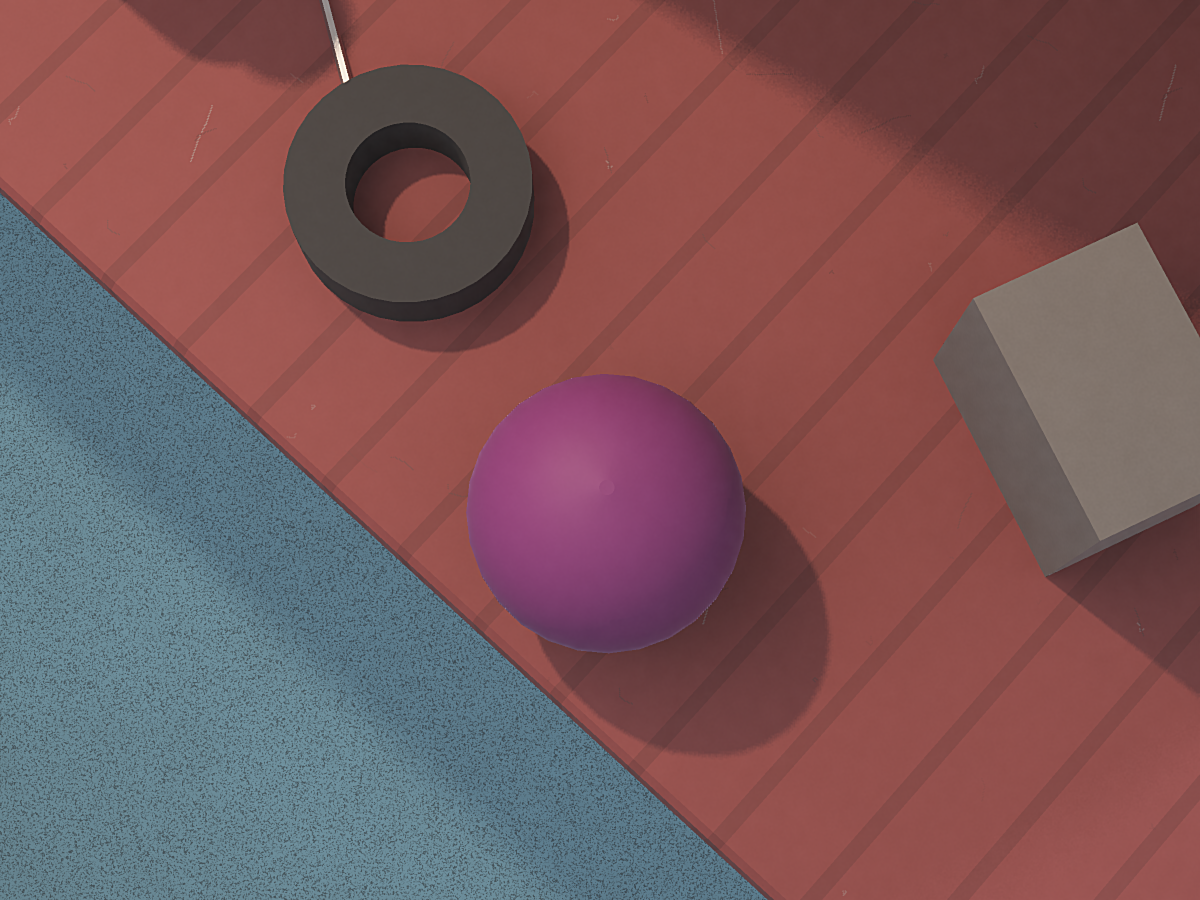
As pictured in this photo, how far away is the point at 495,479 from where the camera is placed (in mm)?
480

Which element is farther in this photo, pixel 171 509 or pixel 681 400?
pixel 171 509

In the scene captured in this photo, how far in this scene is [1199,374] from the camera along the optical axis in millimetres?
480

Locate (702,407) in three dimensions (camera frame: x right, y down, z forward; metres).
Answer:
(0.026, -0.011, 0.539)

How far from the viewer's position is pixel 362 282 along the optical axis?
52.6 cm

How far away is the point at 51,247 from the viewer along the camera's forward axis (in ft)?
4.769

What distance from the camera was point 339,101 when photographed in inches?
21.08

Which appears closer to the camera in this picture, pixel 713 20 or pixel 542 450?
pixel 542 450

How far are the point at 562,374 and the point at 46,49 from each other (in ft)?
0.541

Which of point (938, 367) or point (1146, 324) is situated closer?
point (1146, 324)

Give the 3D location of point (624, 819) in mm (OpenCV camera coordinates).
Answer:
(16, 244, 1376)

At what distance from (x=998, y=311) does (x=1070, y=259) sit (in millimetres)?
21

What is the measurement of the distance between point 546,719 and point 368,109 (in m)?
0.895

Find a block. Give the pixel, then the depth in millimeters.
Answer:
[1082,397], 479 millimeters

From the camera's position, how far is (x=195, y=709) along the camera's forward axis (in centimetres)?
139.0

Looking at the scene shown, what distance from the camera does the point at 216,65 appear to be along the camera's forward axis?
0.558 m

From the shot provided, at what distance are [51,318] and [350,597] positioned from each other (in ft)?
0.942

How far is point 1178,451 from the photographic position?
1.564 feet
